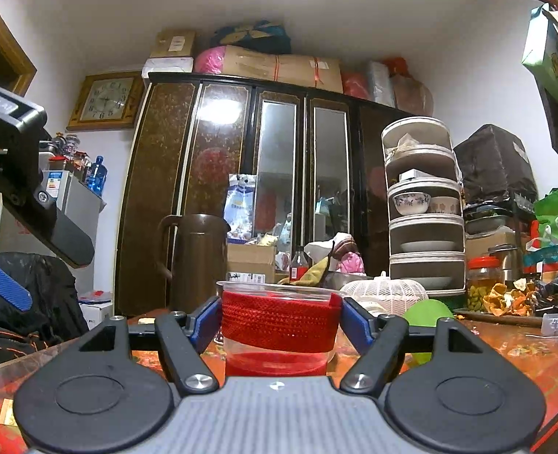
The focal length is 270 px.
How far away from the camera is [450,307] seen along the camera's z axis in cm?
58.7

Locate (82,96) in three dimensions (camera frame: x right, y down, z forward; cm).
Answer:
(-178.8, -121.0, 179.2)

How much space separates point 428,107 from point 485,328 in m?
1.873

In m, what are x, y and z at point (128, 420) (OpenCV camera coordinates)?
(-0.029, 0.036, 0.036)

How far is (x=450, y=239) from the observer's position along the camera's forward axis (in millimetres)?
655

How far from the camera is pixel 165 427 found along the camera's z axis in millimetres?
37

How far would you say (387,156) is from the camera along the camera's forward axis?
76.6cm

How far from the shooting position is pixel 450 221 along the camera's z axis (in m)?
0.635

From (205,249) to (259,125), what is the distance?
1033 millimetres

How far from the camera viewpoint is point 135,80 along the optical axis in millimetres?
1917

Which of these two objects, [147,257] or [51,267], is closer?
[51,267]

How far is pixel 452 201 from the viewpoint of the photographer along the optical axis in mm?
668

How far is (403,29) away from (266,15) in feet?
3.406

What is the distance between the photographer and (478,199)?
0.988 metres

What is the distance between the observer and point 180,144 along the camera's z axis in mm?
1365

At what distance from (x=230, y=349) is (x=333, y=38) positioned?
7.376ft

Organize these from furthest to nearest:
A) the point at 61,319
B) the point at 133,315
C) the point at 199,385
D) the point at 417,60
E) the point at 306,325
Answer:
the point at 417,60 > the point at 133,315 > the point at 61,319 > the point at 306,325 > the point at 199,385

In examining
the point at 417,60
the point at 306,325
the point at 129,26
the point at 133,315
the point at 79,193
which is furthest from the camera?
the point at 417,60

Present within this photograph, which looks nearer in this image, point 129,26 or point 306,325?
point 306,325

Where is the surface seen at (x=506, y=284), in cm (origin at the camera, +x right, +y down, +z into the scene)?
(54.7, 13.1, 47.3)

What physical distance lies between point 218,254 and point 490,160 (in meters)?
1.176

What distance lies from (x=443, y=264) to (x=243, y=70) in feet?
5.110

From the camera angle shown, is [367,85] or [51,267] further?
[367,85]
